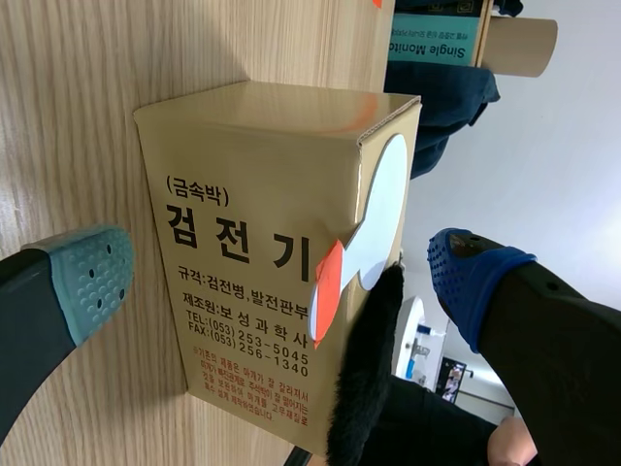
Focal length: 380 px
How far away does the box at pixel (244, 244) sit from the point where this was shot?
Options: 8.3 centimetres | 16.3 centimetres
16.3 centimetres
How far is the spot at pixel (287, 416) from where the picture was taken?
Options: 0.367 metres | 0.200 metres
0.200 metres
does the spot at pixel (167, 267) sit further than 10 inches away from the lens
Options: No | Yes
No
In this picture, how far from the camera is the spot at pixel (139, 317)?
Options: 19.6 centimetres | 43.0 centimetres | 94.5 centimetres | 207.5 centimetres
19.6 centimetres
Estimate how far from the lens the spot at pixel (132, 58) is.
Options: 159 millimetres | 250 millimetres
159 millimetres
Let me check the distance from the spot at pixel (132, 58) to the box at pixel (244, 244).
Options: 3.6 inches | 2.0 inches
3.6 inches
